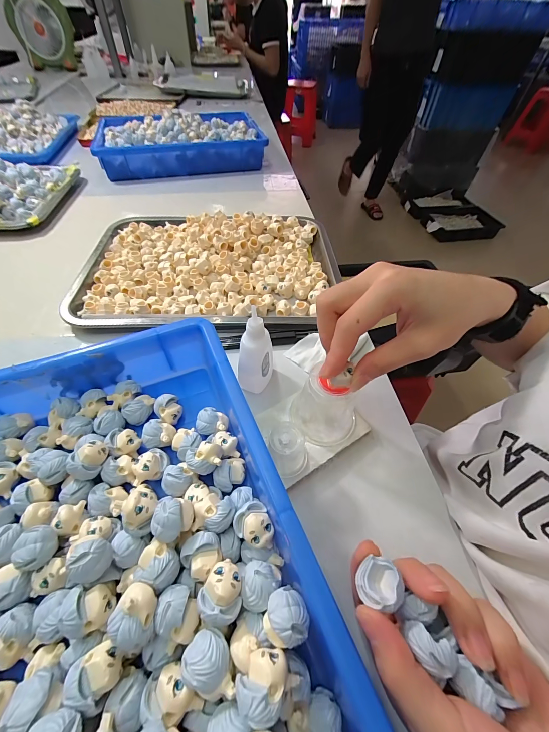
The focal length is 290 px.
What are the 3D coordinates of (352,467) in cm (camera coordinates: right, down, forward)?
(6.8, 8.7, 25.8)

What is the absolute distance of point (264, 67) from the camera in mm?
1591

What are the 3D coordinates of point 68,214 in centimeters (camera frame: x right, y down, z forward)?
(-38.1, -28.2, 51.8)

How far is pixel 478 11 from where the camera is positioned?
5.002 ft

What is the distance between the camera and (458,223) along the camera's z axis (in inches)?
78.46

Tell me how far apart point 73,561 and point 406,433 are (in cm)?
27.2

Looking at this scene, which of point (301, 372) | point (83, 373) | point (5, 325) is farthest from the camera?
point (5, 325)

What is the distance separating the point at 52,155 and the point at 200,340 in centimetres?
75.5

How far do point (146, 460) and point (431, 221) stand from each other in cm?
234.6

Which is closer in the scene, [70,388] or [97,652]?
[97,652]

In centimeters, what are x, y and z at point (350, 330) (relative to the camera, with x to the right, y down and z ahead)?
(4.9, -2.4, 19.2)

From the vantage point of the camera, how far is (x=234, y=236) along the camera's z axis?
0.42 metres

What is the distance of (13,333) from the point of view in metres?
0.57

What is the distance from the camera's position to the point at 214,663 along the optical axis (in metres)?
0.15

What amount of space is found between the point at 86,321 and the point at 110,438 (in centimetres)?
16.5

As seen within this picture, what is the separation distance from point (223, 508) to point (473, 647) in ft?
0.47

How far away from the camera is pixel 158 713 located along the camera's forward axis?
14.5cm

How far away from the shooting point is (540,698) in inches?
5.68

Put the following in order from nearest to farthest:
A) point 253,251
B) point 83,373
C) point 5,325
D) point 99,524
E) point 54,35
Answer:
point 99,524
point 83,373
point 253,251
point 5,325
point 54,35

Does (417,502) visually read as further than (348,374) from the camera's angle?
Yes

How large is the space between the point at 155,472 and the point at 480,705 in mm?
215

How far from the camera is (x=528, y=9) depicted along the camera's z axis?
1520 millimetres

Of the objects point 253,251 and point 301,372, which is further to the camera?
point 253,251
